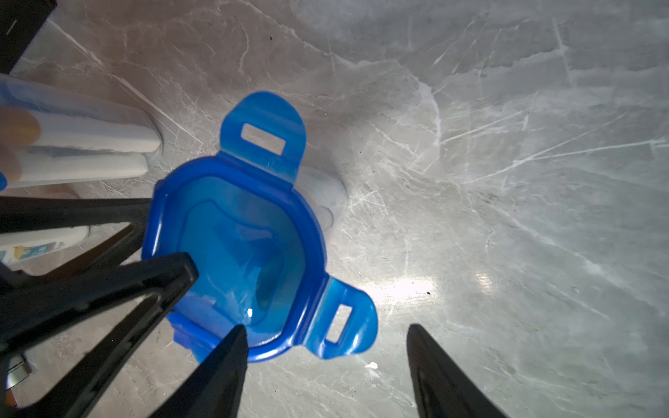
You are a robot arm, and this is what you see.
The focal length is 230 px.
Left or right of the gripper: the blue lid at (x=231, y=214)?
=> left
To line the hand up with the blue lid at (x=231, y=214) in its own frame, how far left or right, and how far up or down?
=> left 4.1 cm, up 4.0 cm
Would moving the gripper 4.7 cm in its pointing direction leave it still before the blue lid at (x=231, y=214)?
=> no
